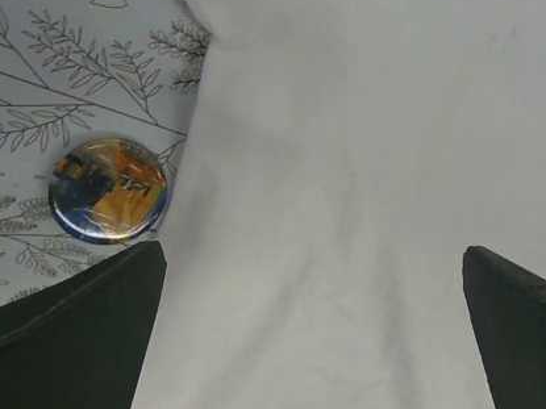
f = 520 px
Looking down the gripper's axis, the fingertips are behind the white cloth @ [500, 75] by 0.13m.
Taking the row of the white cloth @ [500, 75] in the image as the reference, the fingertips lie below it.
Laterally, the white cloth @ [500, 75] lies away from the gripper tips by 0.09m right.
